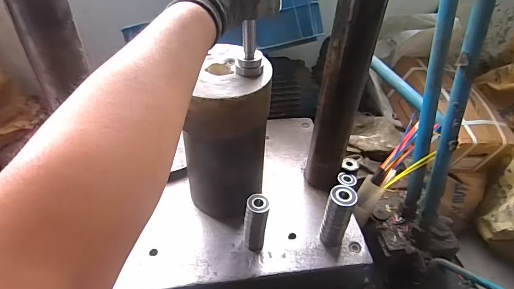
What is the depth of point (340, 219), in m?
0.536
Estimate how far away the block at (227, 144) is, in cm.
56.2
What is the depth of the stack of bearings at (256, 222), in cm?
54.1
